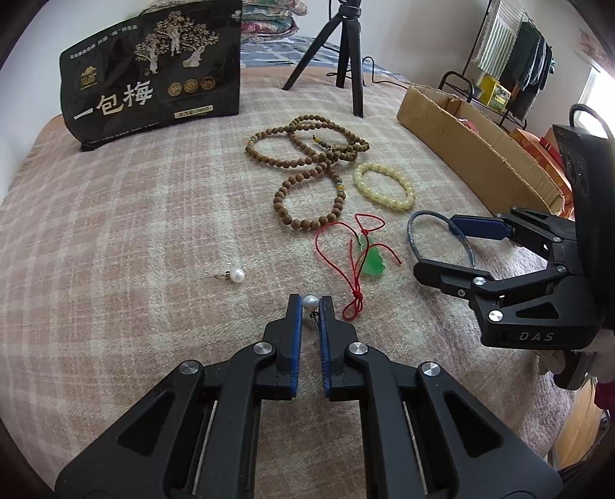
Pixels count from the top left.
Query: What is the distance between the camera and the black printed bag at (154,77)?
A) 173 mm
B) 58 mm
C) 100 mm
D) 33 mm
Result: A
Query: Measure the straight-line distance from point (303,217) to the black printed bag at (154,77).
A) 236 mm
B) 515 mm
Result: A
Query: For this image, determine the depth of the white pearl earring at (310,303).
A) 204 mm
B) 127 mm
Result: B
